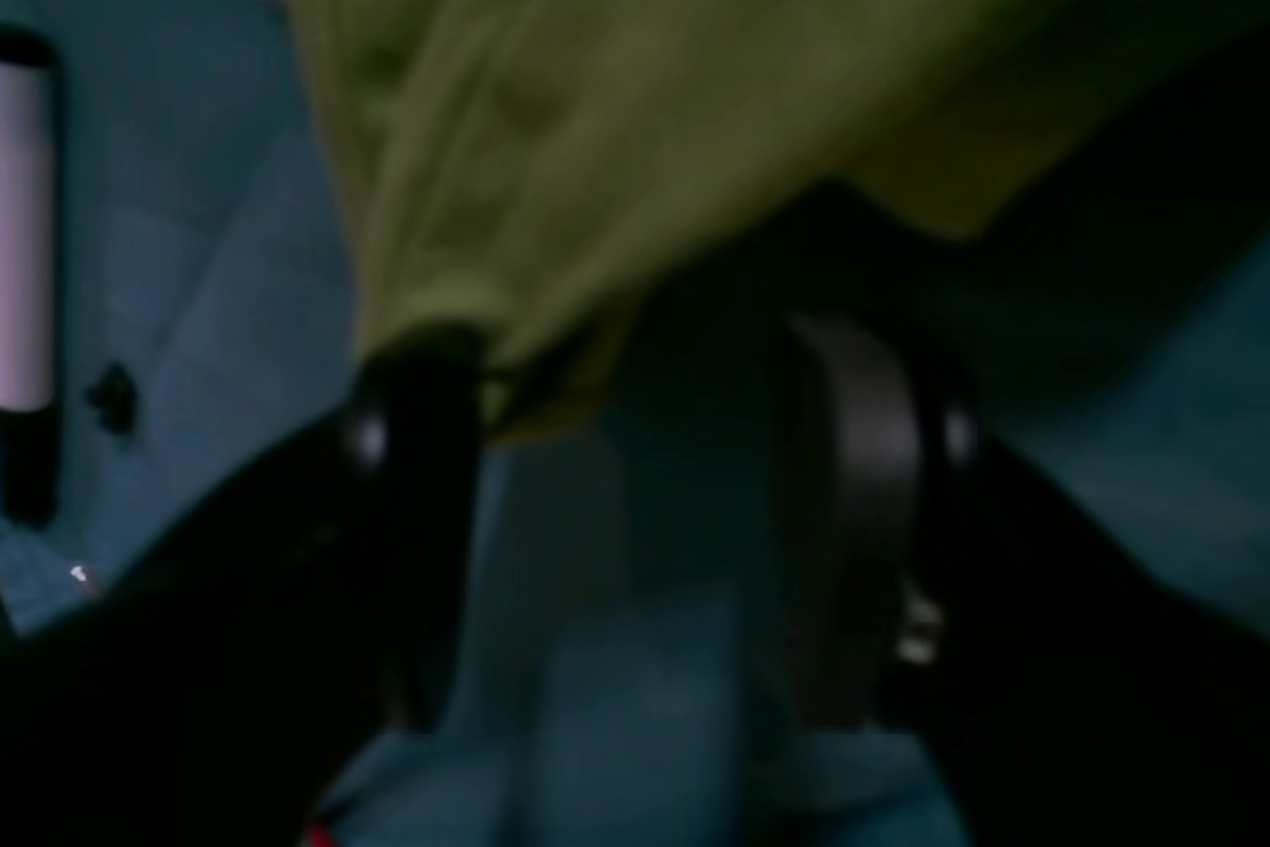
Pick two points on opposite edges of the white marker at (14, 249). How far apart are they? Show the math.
Actual span ~ 14.5 cm
Opposite edges: (13, 27), (16, 520)
Apparent span = sqrt((16 - 13)**2 + (520 - 27)**2) = 493 px
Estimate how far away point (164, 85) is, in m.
0.221
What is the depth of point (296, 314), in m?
0.215
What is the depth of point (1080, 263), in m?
0.122
